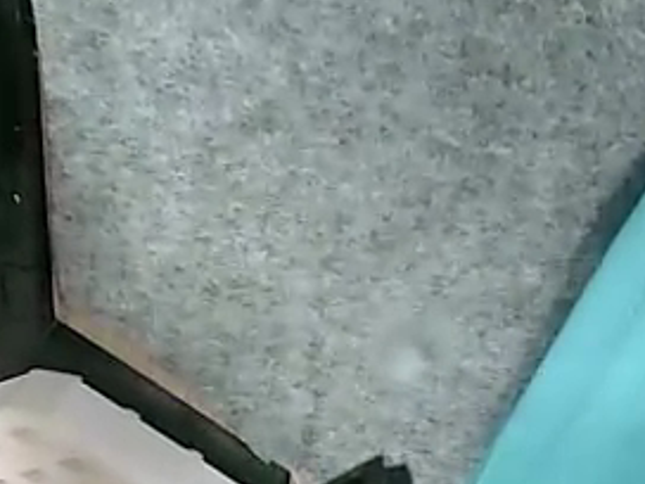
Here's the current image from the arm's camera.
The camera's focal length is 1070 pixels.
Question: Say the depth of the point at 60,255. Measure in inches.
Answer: 8.6 inches

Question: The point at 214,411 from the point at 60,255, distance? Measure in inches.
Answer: 1.7 inches

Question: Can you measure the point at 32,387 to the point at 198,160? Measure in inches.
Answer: 2.3 inches

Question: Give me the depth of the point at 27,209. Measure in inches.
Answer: 8.2 inches

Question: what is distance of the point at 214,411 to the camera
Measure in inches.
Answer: 9.0 inches

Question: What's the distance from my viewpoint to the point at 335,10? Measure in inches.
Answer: 7.3 inches

